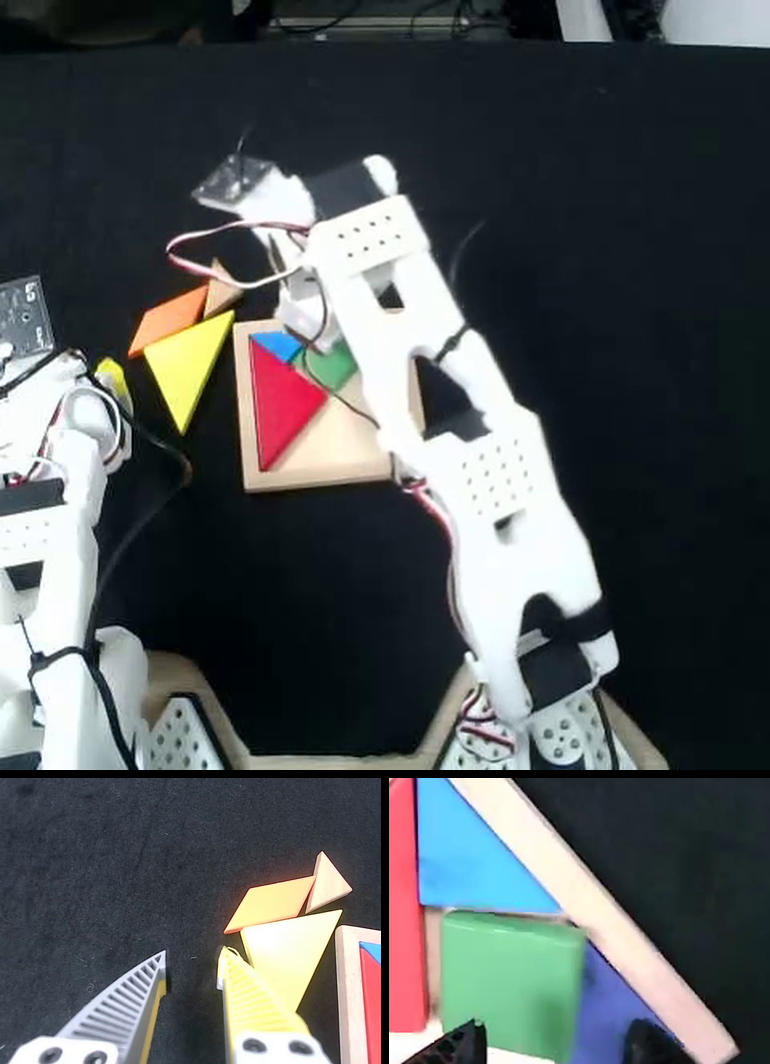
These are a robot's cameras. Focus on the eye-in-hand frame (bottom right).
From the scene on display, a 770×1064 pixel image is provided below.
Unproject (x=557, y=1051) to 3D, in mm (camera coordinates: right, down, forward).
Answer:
(-6, 35, 151)

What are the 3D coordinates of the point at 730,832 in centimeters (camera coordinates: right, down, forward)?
(3.8, -2.2, 14.9)

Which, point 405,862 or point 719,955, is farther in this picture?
point 719,955

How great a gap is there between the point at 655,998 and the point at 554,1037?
0.029 meters

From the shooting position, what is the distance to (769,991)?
0.167 m

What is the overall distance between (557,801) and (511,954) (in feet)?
0.129

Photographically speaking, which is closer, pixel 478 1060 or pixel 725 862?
pixel 478 1060

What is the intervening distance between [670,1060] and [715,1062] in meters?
0.055

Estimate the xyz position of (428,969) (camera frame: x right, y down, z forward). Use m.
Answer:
(-0.042, 0.013, 0.155)

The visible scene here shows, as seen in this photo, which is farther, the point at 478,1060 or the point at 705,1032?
the point at 705,1032

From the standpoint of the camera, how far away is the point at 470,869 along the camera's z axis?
5.49 inches

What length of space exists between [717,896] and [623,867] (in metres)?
0.027

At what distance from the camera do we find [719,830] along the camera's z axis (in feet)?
0.488

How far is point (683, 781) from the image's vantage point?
144mm

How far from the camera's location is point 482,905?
0.466 ft

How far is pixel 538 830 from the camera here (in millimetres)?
137

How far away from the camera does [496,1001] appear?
0.147m

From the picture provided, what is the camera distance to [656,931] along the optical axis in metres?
0.158

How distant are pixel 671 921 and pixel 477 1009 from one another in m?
0.057

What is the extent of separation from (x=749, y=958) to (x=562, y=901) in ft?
0.185

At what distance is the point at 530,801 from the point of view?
138 mm
